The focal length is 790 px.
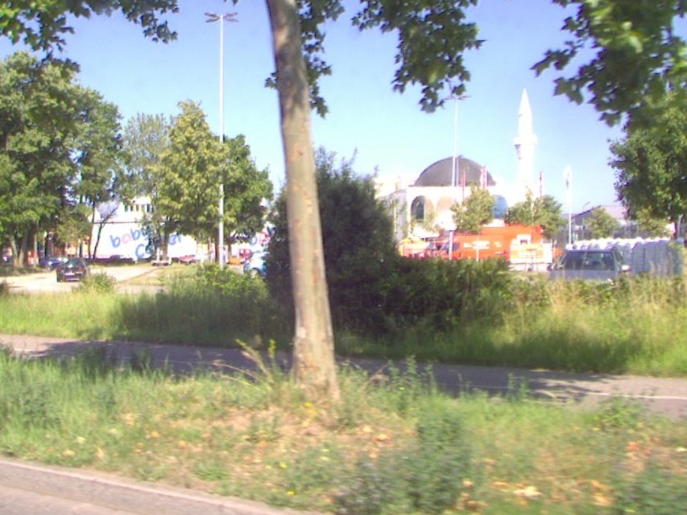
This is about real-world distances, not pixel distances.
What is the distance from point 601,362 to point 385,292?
3.84 metres

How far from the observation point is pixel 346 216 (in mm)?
15098

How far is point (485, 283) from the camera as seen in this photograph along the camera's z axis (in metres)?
14.6

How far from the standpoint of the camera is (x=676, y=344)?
1168 centimetres

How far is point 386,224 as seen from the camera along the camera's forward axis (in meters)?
15.8

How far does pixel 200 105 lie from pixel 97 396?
19205 millimetres

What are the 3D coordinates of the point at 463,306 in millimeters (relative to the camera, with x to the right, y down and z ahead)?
(2047, 831, 14290)

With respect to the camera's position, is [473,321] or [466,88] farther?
[473,321]

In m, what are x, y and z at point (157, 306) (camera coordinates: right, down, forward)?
(-3.97, 1.01, 16.49)

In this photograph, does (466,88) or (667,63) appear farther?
(466,88)

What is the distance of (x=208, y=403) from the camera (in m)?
7.18

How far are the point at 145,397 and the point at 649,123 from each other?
4.87 metres

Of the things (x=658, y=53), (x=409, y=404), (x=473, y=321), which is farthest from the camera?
(x=473, y=321)

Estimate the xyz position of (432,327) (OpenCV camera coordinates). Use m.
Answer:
(1.45, 1.13, 13.73)

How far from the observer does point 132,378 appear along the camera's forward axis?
7.71 meters

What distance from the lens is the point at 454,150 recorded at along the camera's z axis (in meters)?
60.5

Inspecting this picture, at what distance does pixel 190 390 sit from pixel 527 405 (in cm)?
324

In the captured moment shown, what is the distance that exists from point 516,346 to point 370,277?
2777 mm

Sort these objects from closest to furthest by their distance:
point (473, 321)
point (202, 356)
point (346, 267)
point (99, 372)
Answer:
point (99, 372) → point (202, 356) → point (473, 321) → point (346, 267)

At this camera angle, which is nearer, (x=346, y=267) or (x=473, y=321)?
(x=473, y=321)

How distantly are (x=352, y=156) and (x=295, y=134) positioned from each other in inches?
371

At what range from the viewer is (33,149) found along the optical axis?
75648 mm

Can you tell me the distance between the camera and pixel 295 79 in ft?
20.5
